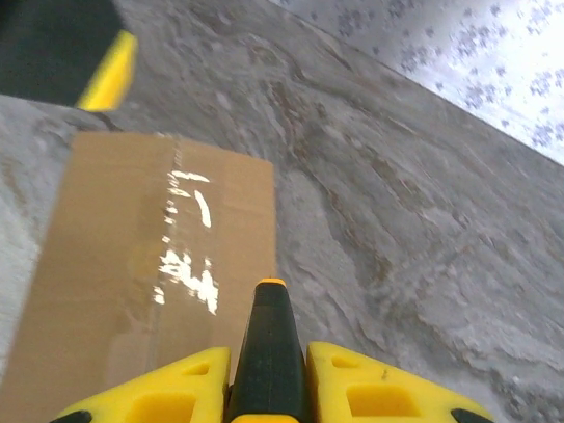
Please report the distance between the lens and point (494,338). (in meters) 0.45m
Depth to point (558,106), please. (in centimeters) 59cm
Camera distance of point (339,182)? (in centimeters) 51cm
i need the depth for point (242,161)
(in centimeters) 27cm
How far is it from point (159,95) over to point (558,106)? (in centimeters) 56cm
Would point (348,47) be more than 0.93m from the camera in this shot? no
